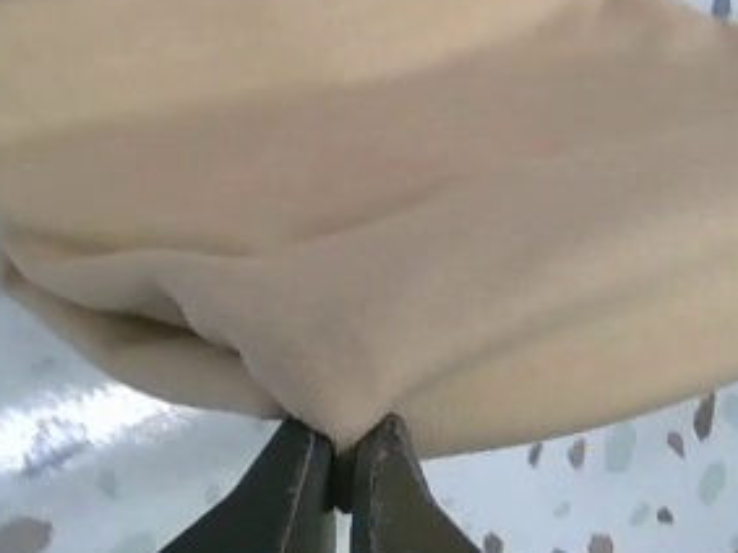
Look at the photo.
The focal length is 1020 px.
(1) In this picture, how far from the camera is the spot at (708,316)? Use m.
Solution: 0.199
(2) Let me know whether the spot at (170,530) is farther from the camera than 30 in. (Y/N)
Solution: N.
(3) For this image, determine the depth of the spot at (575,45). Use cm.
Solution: 30.9
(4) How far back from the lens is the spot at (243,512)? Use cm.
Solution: 10.3
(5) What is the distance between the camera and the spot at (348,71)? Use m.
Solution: 0.288
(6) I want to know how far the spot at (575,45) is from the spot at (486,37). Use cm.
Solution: 2.8
